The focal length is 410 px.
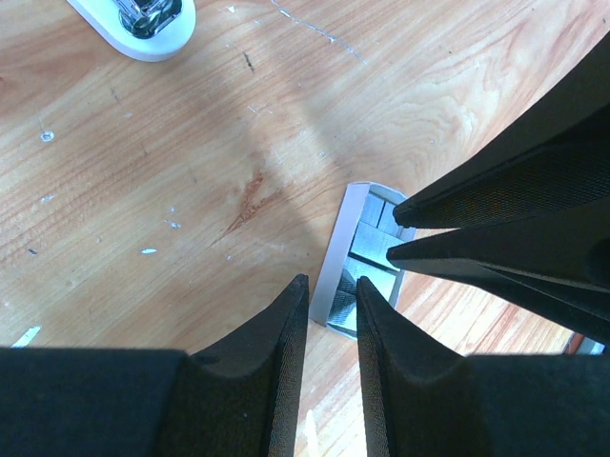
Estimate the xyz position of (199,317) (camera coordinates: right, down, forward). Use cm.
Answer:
(-3.4, 2.9, 13.5)

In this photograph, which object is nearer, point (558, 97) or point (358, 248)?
point (558, 97)

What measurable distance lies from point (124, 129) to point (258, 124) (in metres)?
0.042

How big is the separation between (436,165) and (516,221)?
0.105 metres

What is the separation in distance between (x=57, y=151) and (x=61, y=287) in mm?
37

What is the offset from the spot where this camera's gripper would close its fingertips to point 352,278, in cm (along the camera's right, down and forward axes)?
(0.8, -0.2, 0.2)

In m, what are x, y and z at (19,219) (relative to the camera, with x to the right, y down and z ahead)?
(-0.074, -0.002, 0.111)

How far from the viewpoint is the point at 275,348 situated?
0.267 feet

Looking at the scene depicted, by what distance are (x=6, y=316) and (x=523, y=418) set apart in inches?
4.86

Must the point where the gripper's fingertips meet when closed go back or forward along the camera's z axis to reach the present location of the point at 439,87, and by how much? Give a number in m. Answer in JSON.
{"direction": "forward", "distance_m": 0.039}

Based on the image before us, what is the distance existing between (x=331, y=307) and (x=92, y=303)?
0.246ft

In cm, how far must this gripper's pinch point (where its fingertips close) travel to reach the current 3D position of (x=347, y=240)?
1.7

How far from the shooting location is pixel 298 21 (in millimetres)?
149

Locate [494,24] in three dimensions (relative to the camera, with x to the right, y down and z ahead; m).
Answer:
(0.098, -0.106, 0.207)

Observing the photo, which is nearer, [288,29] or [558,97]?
[558,97]

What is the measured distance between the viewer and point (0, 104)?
0.108 metres

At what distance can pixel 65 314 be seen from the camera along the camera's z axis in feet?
0.383

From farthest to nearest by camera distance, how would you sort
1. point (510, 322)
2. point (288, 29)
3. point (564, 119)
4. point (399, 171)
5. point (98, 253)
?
point (510, 322)
point (399, 171)
point (288, 29)
point (98, 253)
point (564, 119)

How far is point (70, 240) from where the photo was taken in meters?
0.116

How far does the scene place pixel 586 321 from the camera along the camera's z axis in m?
0.108

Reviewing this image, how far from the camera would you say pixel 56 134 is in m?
0.114

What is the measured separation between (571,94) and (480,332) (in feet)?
0.520

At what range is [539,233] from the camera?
8.0 cm

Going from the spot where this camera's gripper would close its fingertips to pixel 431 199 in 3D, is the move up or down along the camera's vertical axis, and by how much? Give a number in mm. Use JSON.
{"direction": "up", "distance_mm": 29}

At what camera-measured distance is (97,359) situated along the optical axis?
0.115 ft

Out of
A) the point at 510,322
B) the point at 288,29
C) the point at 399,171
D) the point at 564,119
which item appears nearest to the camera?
the point at 564,119

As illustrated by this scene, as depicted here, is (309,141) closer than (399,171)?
Yes
